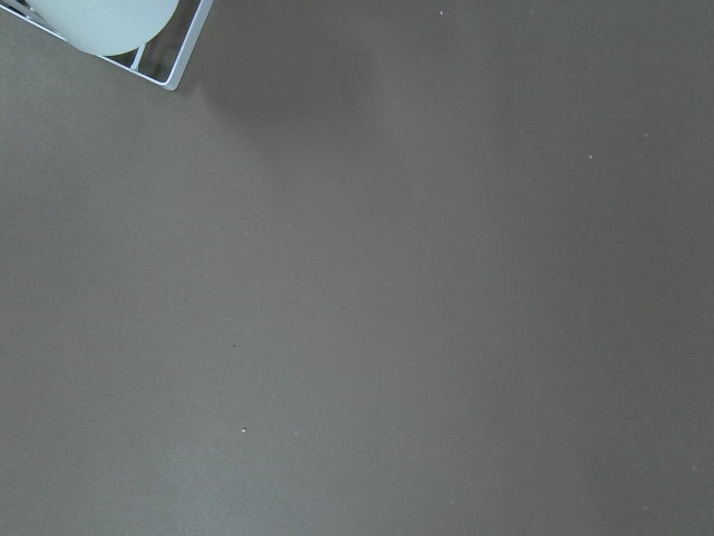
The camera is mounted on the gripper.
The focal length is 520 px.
Operator: Give me the depth of the spot at (156, 237). In centimetres, please. Roughly is fine.
Robot: 36 centimeters
Operator: From this vantage point, how far off is the spot at (453, 477)? In centimetres, please. Roughly is fine.
Robot: 37 centimeters
Operator: Could you work out the distance between the spot at (572, 509) and the spot at (277, 194)? In centimetres, please. Roughly is fine.
Robot: 31 centimeters
Operator: Between the spot at (522, 310) and the spot at (453, 477), what's the distance? In centimetres, please. Roughly is fine.
Robot: 13 centimeters
Operator: Find the distance between the spot at (31, 362) and the camera. In centimetres, please. Roughly is fine.
Robot: 37 centimeters
Operator: what is distance of the spot at (277, 194) to the camera
In centimetres, please. Roughly is fine.
Robot: 36 centimeters
Operator: Give me the depth of the spot at (572, 509). In centimetres, please. Roughly is fine.
Robot: 37 centimeters
